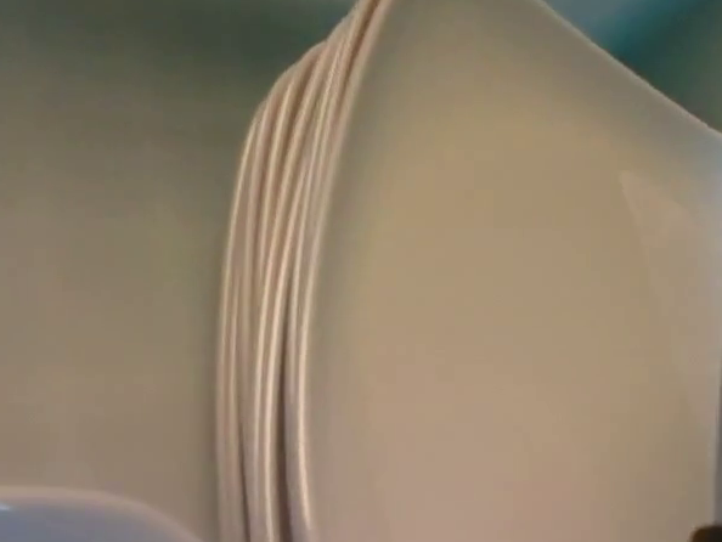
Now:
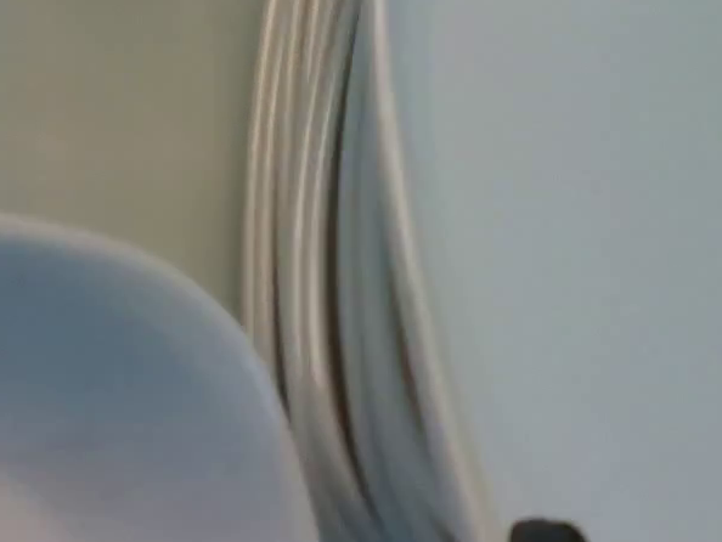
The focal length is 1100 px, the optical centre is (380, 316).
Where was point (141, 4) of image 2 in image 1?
[110, 275]
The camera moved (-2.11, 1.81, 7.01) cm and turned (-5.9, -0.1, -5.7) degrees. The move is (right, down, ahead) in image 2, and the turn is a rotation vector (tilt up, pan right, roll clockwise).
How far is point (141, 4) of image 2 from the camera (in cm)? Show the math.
In image 1: (110, 275)
Lens distortion: small
Without the rotation = (110, 275) rotated by (5.9, 0.1, 5.7) degrees = (120, 134)
Disparity in y = 134 - 4 = 130 px
Pixels from centre = 134 - 316 = -182 px
Depth = (focal length * move down - pixels from centre * move ahead) / disparity = (1100 * 1.81 - (-182) * 7.01) / 130 = (1991 - (-1275.82)) / 130 = 3266.82 / 130 = 25.1 cm
